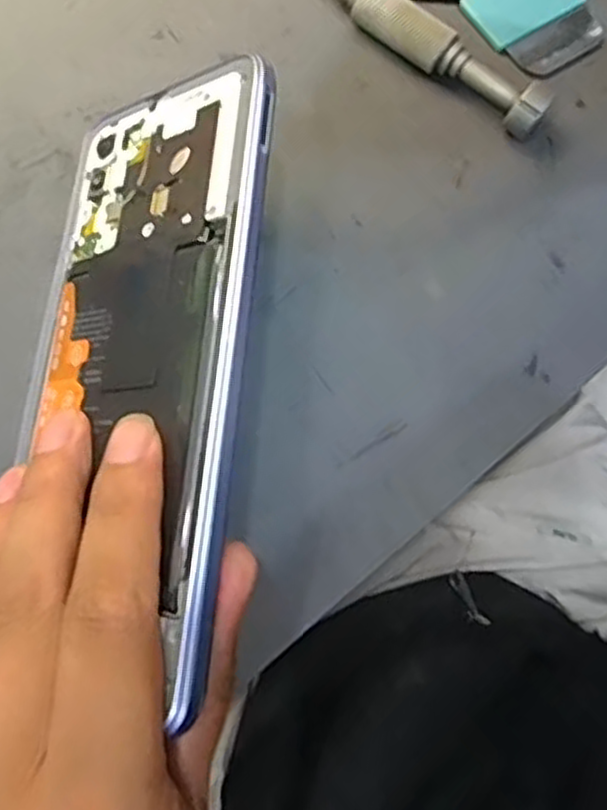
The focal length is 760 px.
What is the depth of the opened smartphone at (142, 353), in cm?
19.4
